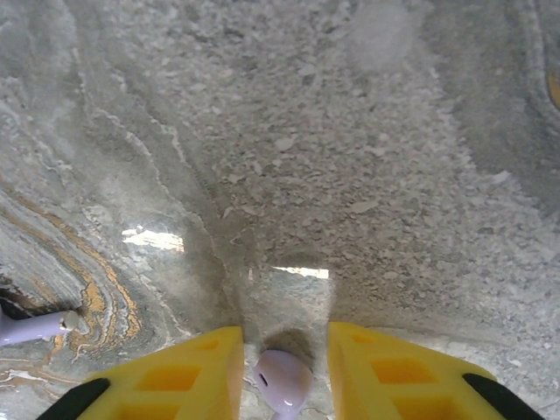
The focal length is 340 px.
How far left or right, up or down, and forward or back must the fingertips move to reach the glossy lavender earbud at pixel [283, 376]? Answer in a sentence.
Answer: The displacement from the fingertips to the glossy lavender earbud at pixel [283, 376] in the end-effector frame is 0.1 centimeters to the left, 0.8 centimeters down and 0.5 centimeters back.
